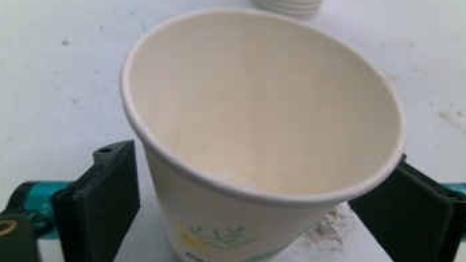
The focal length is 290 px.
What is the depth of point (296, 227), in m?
0.064
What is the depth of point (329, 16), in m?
0.296
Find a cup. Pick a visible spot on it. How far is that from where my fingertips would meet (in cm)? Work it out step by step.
Where the fingertips would meet: at (245, 171), depth: about 11.2 cm
Cup: at (306, 7), depth: about 27.7 cm
Forward = object depth - fingertip depth = 27.7 - 11.2 = 16.5 cm
Right of the fingertips: about 7.4 cm
Down from the fingertips: about -14.6 cm
Straight-line distance = sqrt(forward^2 + right^2 + down^2) = sqrt(16.5^2 + 7.4^2 + (-14.6)^2) = 23.2 cm
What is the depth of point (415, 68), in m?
0.250
